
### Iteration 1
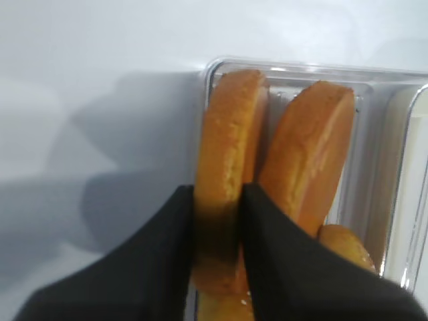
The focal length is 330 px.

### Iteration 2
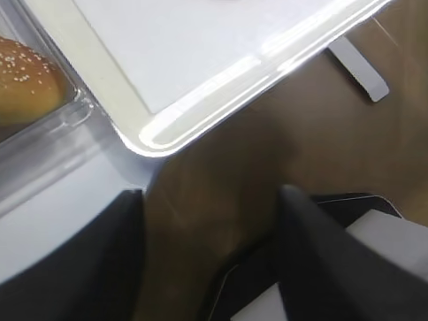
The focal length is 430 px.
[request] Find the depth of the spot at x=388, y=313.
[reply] approx. 6.2 centimeters
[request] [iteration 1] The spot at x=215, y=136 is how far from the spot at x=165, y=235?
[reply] approx. 3.9 centimeters
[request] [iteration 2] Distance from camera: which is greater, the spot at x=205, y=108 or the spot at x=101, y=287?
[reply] the spot at x=205, y=108
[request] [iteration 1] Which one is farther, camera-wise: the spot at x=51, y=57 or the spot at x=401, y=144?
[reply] the spot at x=401, y=144
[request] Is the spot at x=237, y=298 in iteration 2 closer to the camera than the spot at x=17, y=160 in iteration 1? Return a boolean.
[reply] false
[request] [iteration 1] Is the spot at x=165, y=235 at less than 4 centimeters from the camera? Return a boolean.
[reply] false
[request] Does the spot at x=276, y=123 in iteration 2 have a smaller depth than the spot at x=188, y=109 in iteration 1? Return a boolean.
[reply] false
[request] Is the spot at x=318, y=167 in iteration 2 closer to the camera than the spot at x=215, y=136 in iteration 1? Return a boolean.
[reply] false
